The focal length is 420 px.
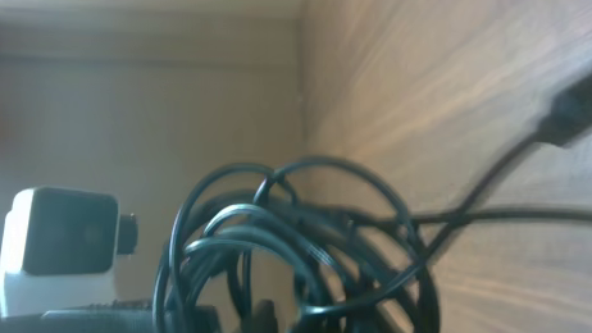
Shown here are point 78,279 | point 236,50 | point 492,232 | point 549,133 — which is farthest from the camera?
point 236,50

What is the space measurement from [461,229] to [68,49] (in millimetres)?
843

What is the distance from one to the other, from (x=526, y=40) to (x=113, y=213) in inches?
10.55

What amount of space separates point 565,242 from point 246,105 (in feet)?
2.34

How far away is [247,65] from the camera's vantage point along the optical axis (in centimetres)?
88.6

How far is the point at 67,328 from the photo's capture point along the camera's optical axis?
0.17 metres

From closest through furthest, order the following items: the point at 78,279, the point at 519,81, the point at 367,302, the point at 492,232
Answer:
the point at 367,302 < the point at 78,279 < the point at 519,81 < the point at 492,232

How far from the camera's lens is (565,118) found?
0.23 metres

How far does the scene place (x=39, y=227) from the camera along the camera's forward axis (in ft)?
0.66

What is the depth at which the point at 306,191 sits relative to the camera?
32.88 inches

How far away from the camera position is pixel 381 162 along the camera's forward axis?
1.624 feet

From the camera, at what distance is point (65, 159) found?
2.715 feet

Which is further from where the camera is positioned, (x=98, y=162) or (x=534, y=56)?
(x=98, y=162)

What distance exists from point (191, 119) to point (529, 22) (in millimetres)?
703

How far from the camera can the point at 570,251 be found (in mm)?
229

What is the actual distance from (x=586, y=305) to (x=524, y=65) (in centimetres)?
14.9

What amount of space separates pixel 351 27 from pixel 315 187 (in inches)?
12.16

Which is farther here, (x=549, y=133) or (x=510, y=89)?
(x=510, y=89)

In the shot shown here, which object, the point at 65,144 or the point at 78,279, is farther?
the point at 65,144

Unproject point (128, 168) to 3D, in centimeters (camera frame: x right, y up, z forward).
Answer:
(-32.5, -0.4, 83.2)

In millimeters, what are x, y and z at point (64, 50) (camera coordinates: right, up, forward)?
(-463, 233, 860)

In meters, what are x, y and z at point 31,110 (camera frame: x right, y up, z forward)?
(-0.515, 0.109, 0.839)

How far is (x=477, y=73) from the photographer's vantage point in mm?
308
